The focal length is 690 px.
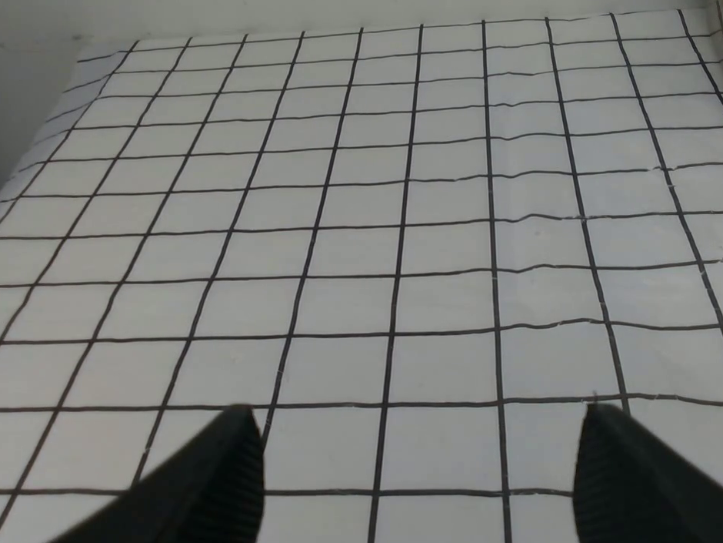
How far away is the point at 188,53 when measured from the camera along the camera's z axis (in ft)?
1.85

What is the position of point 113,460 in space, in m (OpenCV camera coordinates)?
(-0.100, 0.076, 0.288)

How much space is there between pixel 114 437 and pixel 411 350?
5.09 inches

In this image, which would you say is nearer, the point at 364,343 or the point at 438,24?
the point at 364,343

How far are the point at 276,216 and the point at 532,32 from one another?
0.26 meters

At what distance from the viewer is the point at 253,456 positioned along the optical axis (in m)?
0.11

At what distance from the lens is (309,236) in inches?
14.86

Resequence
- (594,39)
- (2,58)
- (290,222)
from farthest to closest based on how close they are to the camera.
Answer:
(2,58) → (594,39) → (290,222)

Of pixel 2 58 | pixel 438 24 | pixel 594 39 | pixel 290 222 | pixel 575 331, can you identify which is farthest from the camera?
pixel 2 58

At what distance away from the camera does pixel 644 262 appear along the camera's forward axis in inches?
12.87

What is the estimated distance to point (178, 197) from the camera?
1.379 ft

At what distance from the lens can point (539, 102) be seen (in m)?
0.45

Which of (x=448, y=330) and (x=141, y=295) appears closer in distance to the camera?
(x=448, y=330)

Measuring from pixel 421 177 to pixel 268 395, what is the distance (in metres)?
0.17

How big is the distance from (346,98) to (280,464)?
28.6cm

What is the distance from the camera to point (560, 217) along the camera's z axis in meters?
0.36

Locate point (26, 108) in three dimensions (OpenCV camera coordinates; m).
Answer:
(-0.306, -0.149, 0.662)

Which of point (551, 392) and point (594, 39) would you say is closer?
point (551, 392)

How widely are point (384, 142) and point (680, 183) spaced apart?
0.17 metres

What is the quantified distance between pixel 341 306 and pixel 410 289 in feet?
0.11

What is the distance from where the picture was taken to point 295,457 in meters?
0.28

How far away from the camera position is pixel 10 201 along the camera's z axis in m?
0.44

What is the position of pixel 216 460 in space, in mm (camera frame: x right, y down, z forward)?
(-19, 25, 95)
